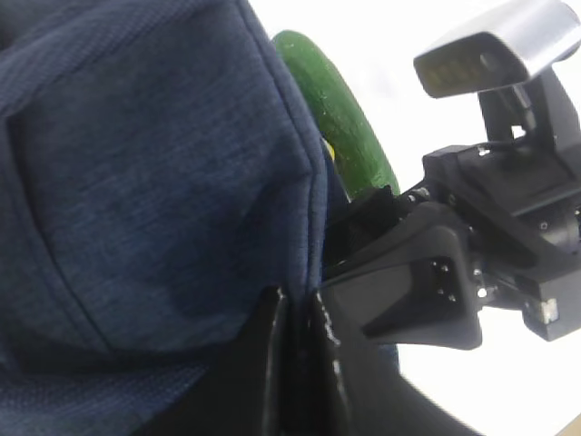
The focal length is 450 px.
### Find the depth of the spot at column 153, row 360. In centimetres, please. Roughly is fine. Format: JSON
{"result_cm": 13}

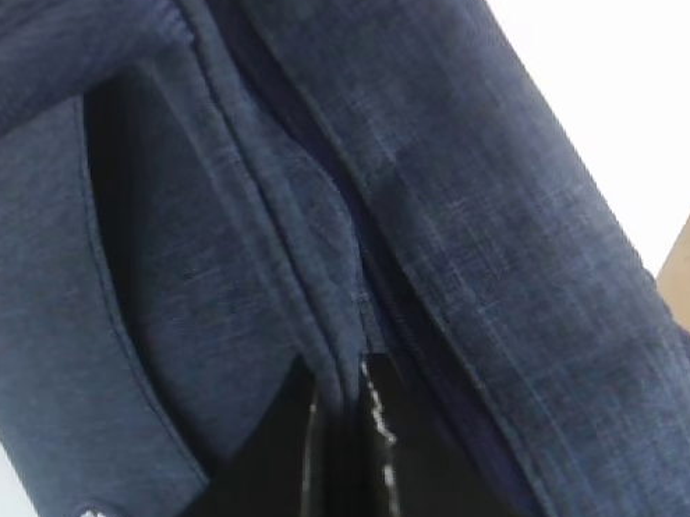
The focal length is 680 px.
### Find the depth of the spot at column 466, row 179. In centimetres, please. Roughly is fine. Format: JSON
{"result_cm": 12}

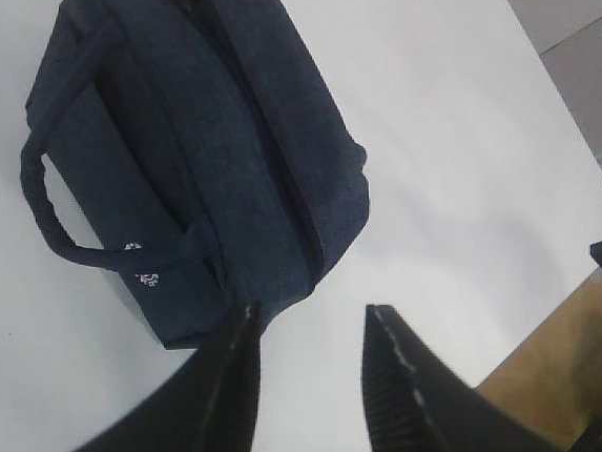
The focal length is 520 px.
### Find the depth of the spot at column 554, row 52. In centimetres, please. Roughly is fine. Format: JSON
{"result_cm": 85}

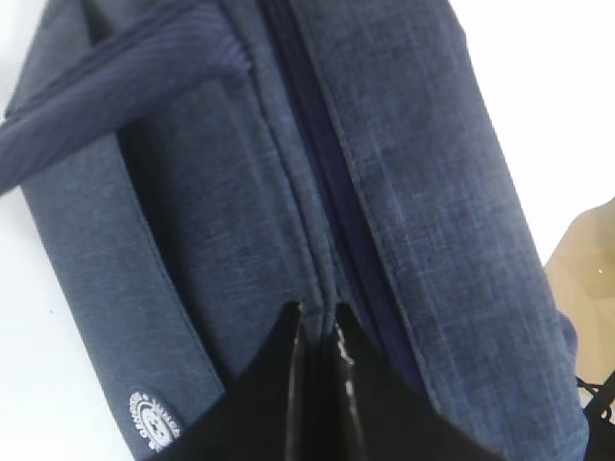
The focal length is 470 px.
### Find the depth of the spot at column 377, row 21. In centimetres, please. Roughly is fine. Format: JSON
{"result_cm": 12}

